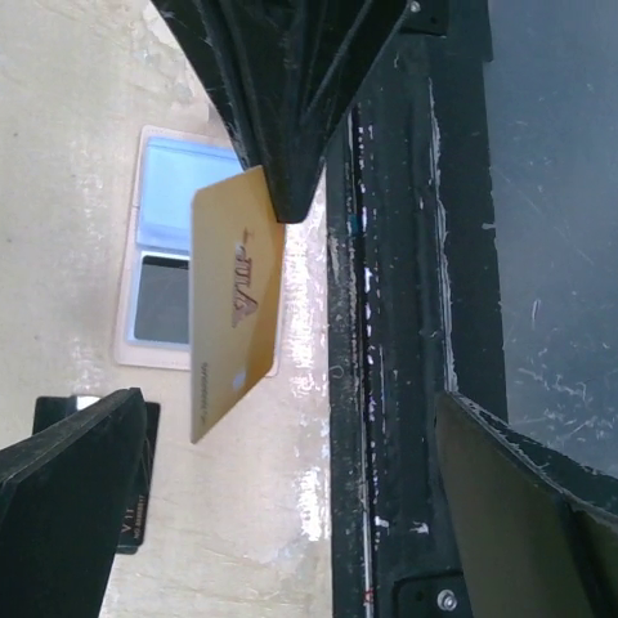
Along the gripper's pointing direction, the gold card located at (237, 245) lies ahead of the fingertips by four centimetres.
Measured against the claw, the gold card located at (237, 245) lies left.
